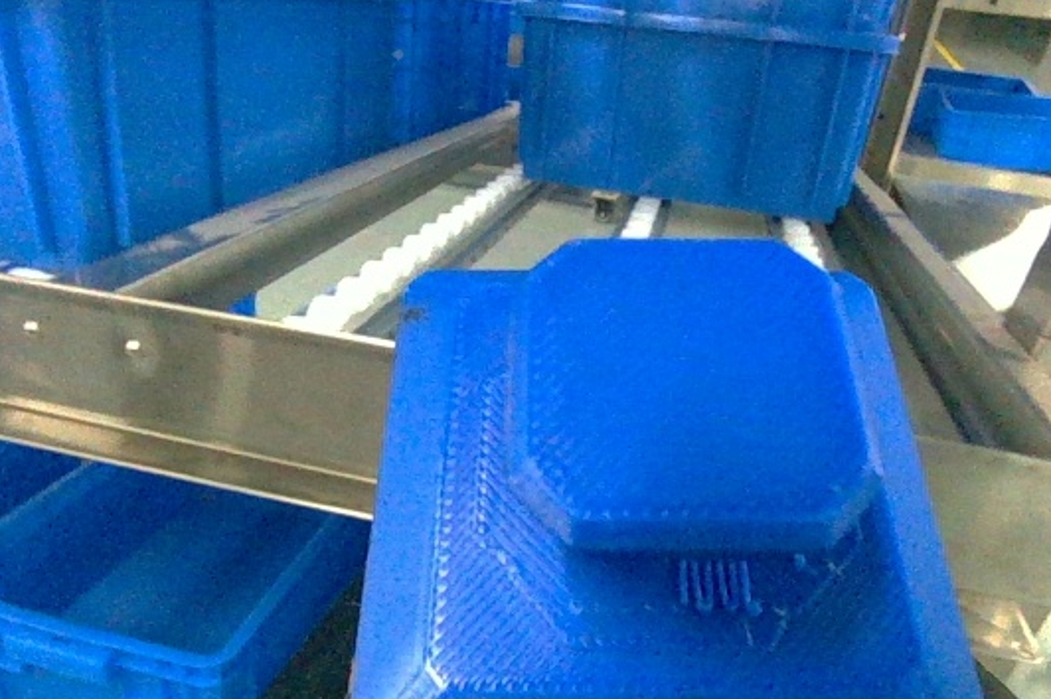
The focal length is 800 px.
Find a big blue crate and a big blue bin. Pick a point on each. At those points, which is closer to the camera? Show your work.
Big blue crate: pixel (95, 103), depth ≈ 43.3 cm
Big blue bin: pixel (712, 44), depth ≈ 72.0 cm
Comparison: 43.3 < 72.0
Answer: big blue crate
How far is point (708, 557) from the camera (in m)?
0.06
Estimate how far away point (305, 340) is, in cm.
35.9
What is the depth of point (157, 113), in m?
0.47
